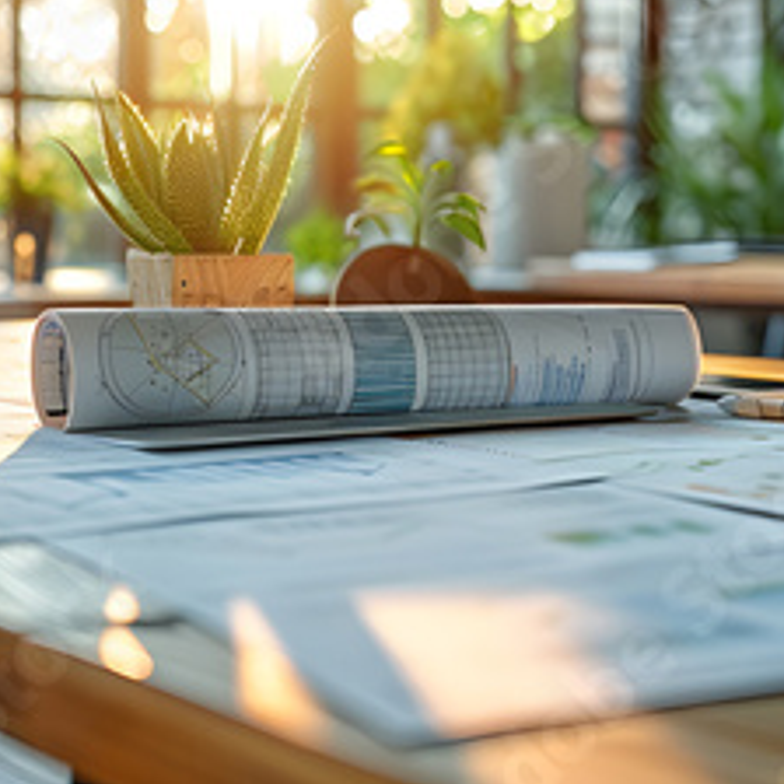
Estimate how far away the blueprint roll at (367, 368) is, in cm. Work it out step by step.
Edge pixels: (30, 372), (703, 364)
True size ≈ 35.6 cm
Size in pixels = √((703 - 30)² + (372 - 364)²) = 673 px
Focal length ≈ 1810 px
Distance = focal length × true size / size in pixels = 1810 × 35.6 / 673 = 95.7 cm
